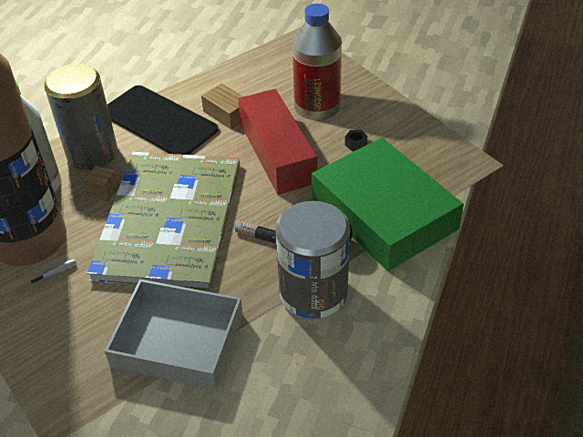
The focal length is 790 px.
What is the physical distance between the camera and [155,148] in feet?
3.383

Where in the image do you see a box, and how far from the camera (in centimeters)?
(388,202), 89.1 centimeters

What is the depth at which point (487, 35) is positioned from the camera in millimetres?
1189

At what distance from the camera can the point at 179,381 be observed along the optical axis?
30.97 inches

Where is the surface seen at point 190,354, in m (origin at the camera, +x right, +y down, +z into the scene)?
(-0.103, 0.139, 0.806)

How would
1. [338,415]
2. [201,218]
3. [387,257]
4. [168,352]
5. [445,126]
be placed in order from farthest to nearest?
[445,126] > [201,218] > [387,257] > [168,352] > [338,415]

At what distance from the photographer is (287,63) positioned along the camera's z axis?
1153 mm

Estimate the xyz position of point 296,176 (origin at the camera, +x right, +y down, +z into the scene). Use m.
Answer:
(0.006, -0.051, 0.954)

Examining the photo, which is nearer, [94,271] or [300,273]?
[300,273]

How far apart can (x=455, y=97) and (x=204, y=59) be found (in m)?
0.369

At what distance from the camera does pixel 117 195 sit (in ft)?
3.128

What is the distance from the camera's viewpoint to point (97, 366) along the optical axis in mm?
803

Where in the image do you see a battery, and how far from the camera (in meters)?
(255, 231), 0.908 meters

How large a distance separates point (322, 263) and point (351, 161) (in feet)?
0.686

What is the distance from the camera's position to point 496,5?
1.243 metres

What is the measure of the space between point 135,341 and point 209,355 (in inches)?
3.19

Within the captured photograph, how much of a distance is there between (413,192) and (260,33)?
440 millimetres

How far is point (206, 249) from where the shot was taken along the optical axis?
88.9 cm

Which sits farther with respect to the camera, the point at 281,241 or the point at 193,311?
the point at 193,311
